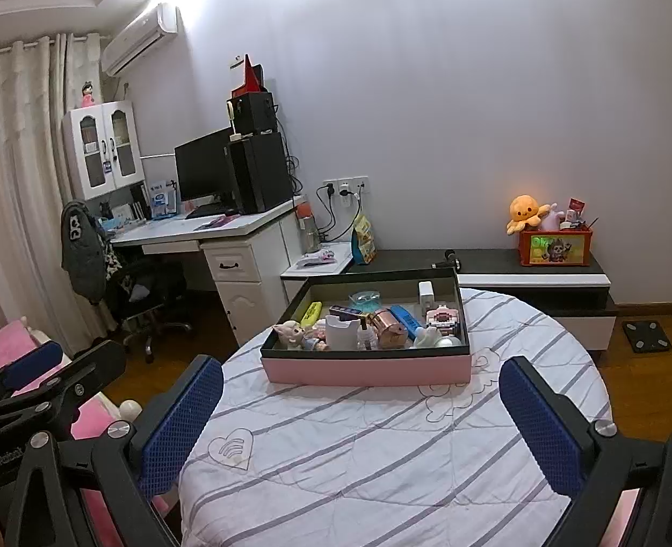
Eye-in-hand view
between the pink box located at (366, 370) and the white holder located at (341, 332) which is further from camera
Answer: The white holder.
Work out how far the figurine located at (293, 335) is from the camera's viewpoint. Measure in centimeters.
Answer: 48.7 centimeters.
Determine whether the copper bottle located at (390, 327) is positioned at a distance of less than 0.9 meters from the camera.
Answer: Yes.
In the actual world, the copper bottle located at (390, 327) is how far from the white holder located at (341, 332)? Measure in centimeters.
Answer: 7.0 centimeters.
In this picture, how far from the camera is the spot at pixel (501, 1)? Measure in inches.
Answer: 38.7 inches.
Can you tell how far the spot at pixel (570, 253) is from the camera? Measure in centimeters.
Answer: 115.9 centimeters.
